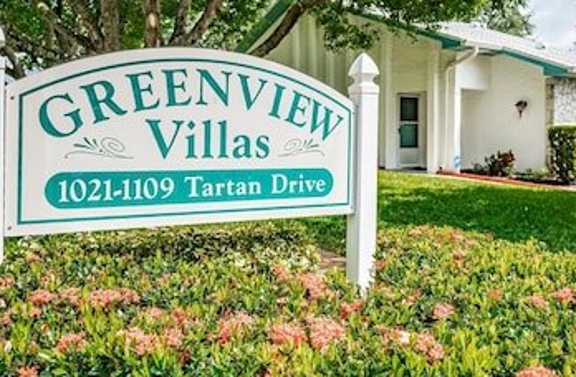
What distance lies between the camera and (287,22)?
41.1ft

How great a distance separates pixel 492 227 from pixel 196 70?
598cm

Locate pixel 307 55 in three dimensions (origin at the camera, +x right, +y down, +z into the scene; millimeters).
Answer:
(561, -4140, 20246)

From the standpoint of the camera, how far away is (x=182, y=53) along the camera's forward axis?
9.63ft

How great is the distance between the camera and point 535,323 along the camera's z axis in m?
2.31

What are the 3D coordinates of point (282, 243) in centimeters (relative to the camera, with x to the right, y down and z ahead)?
(-4, 33, 381)

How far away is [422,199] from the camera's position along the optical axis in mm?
10626

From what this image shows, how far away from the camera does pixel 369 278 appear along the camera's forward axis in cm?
353

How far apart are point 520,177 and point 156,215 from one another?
15259 mm

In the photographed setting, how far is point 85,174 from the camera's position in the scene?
270 cm

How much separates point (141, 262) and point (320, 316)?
1.16 metres

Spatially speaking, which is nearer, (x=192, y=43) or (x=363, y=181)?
(x=363, y=181)

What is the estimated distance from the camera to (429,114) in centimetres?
1686

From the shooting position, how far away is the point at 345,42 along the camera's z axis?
14.3 m

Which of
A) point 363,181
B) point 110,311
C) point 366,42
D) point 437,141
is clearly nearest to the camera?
point 110,311

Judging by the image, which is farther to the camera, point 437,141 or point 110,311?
point 437,141

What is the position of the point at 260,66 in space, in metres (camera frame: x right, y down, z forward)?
(-0.14, -0.60, 3.18)

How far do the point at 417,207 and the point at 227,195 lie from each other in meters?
6.92

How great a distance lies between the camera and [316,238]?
6873 mm

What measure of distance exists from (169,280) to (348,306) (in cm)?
74

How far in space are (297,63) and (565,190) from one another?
10.2m

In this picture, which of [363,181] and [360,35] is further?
[360,35]

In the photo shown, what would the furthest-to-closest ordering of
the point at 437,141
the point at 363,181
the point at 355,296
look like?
the point at 437,141 > the point at 363,181 > the point at 355,296
